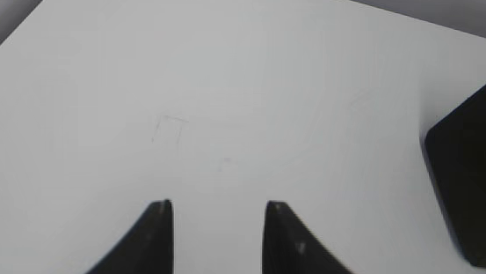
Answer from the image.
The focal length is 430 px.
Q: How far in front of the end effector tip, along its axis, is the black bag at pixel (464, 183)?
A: roughly 9.7 in
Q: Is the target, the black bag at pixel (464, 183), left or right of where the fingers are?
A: right
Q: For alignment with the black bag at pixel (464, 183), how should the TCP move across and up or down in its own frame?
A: right: 8.8 in, down: 4.7 in
